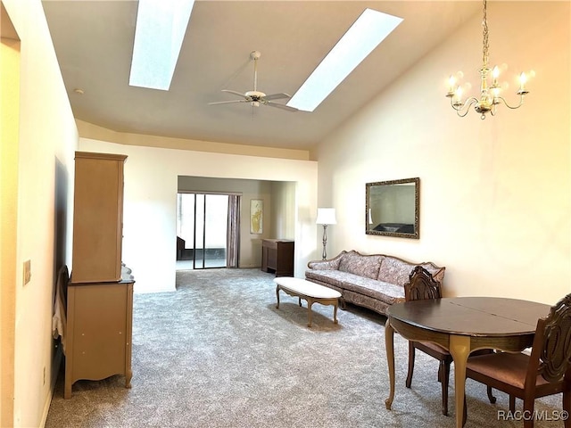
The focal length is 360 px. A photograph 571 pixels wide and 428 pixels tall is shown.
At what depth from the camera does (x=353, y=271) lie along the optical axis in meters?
6.14

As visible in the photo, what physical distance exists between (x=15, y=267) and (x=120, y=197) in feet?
4.53

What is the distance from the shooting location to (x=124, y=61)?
4598 millimetres

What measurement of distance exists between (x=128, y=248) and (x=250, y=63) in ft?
12.2

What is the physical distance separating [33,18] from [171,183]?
15.9 feet

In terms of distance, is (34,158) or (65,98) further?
(65,98)

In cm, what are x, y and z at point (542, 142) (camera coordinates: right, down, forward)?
(262, -73, 367)

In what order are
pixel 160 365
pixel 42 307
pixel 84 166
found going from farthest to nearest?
pixel 160 365
pixel 84 166
pixel 42 307

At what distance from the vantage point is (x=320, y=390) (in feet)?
9.36

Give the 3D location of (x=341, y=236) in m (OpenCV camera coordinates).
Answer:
(1.10, 0.45, 7.06)

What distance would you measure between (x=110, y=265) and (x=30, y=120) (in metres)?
1.33

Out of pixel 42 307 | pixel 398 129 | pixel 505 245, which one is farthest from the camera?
pixel 398 129

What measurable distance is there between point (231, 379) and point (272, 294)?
10.9 ft

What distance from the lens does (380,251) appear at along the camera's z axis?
602 cm

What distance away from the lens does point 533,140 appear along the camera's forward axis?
3734 mm

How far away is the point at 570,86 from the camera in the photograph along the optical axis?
11.3ft

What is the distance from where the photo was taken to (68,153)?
152 inches

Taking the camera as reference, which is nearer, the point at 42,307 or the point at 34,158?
the point at 34,158

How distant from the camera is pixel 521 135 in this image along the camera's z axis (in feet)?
12.6

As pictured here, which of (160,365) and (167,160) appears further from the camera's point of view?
(167,160)

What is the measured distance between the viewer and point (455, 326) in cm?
212

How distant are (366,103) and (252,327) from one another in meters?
4.23

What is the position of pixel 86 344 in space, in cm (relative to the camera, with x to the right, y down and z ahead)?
(-154, 101, 277)
